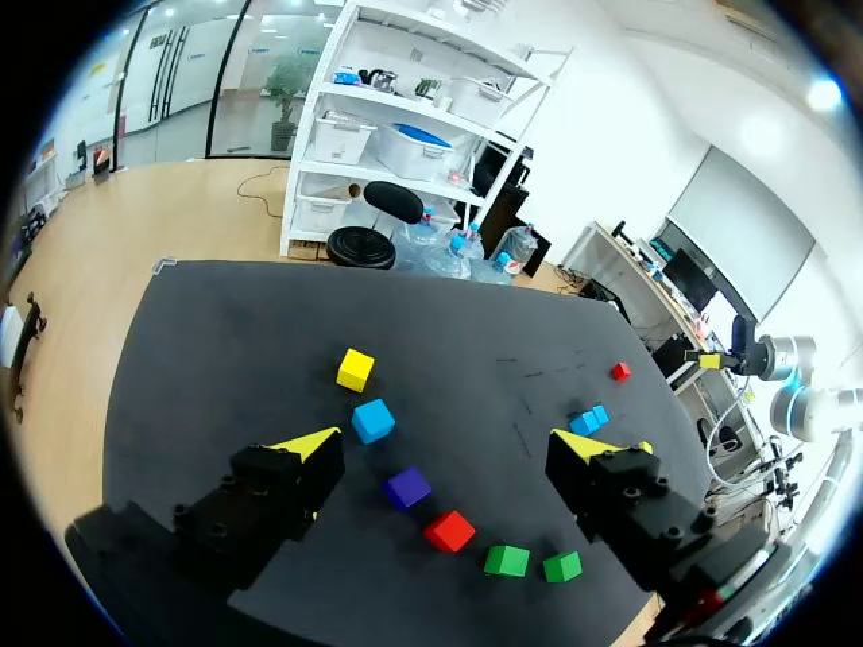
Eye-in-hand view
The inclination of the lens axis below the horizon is 41 degrees.
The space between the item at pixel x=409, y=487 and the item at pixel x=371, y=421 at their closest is 4.0 centimeters.
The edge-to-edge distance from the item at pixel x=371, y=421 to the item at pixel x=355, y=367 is 2.3 centimeters.
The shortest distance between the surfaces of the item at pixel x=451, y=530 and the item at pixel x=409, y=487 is 2.5 centimeters.
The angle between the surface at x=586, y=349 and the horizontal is 0 degrees.
